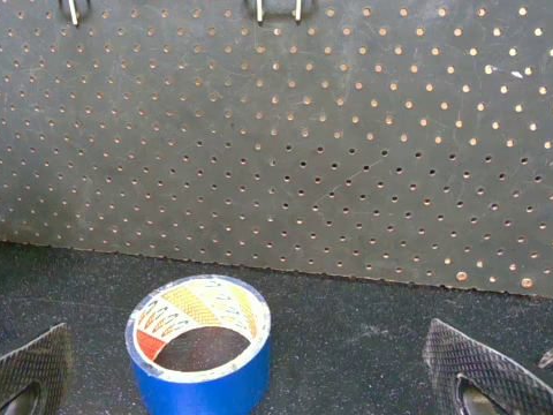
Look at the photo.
the blue tape roll located at column 199, row 344 distance to camera: 280 mm
Euclidean distance the blue tape roll located at column 199, row 344 to point column 457, row 319: 205 mm
distance camera to point column 255, row 29: 283 mm
camera range gap point column 457, row 319 over point column 311, row 382: 52 mm
farther from camera (point column 118, row 339 vs point column 423, row 262): point column 423, row 262
range to point column 80, row 167: 344 mm
lens-to-point column 25, row 294 distance: 319 mm
